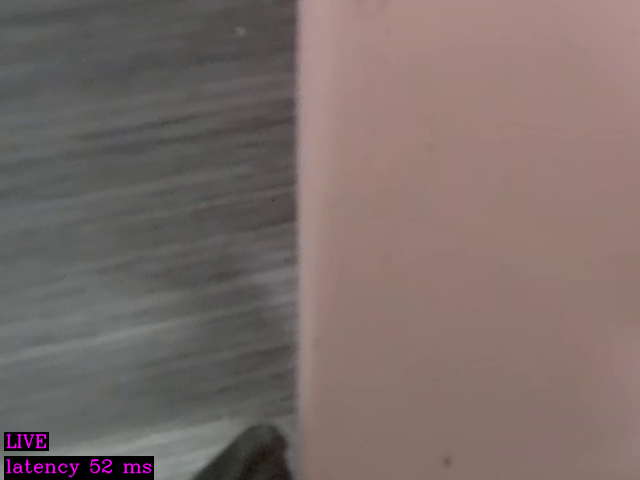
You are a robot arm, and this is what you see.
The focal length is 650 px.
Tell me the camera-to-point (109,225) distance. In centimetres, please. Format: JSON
{"result_cm": 10.4}
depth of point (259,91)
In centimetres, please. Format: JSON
{"result_cm": 9.3}
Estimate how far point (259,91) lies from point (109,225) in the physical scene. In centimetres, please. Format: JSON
{"result_cm": 2.7}
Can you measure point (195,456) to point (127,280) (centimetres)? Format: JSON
{"result_cm": 3.0}
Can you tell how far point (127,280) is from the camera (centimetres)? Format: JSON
{"result_cm": 10.7}
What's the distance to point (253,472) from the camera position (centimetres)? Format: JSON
{"result_cm": 10.0}
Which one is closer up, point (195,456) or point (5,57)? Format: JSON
{"result": "point (5,57)"}
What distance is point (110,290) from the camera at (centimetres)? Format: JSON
{"result_cm": 10.8}
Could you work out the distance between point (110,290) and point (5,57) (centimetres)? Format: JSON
{"result_cm": 3.2}
